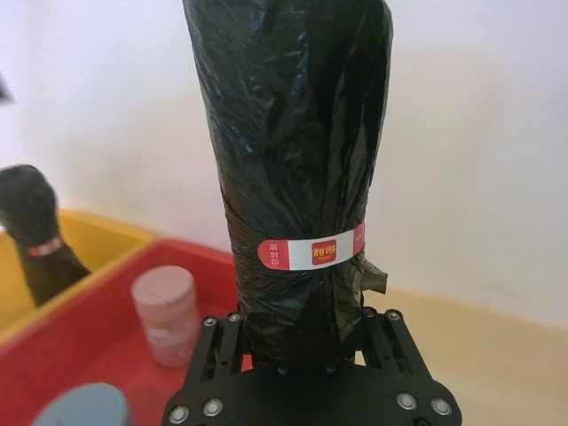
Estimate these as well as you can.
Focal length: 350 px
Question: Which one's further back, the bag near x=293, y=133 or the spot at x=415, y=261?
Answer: spot at x=415, y=261

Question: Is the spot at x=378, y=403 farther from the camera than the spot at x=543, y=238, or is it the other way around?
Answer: spot at x=543, y=238

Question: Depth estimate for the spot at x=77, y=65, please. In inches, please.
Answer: 13.6

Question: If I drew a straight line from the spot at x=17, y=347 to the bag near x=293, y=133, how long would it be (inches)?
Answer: 11.5

